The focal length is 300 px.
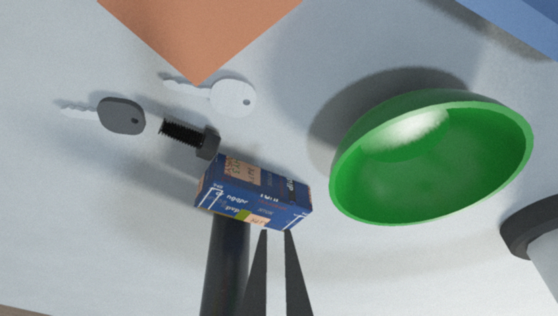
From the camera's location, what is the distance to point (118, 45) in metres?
0.132

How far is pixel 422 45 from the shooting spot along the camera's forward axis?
0.136 m

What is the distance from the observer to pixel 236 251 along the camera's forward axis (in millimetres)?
201

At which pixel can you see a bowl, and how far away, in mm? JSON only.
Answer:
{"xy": [427, 157], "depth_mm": 184}

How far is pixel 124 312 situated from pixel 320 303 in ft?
0.906

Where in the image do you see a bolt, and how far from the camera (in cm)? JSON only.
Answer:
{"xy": [193, 138], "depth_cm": 16.1}

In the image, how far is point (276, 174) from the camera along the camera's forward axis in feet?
0.657

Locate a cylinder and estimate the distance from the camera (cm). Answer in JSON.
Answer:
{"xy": [226, 267], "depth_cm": 19.1}

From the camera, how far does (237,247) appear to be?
0.665 feet

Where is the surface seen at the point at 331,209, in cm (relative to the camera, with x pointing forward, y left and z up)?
(23.6, -4.2, -4.1)

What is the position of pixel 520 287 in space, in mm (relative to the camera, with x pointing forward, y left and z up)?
(384, -311, -167)

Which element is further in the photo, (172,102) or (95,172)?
(95,172)

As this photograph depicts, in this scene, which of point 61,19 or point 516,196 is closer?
point 61,19

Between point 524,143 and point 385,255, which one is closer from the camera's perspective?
point 524,143

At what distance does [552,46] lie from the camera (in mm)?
92

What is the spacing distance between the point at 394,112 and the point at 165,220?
0.646ft

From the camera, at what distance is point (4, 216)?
0.231 m

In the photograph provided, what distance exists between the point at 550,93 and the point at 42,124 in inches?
10.83

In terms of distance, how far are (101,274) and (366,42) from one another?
34.3cm

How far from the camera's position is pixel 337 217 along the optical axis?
245 mm

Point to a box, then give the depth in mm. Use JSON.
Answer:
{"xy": [252, 194], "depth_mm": 181}

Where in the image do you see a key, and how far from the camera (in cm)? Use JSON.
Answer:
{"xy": [112, 115], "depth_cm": 15.7}
